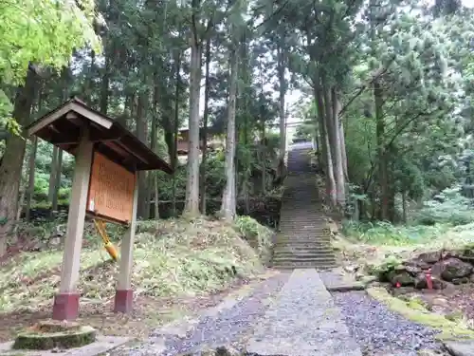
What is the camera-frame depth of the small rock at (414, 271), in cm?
824.2
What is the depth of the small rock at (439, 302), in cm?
680.9
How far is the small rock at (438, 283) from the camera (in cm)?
789.5
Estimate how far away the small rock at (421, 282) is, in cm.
791.4
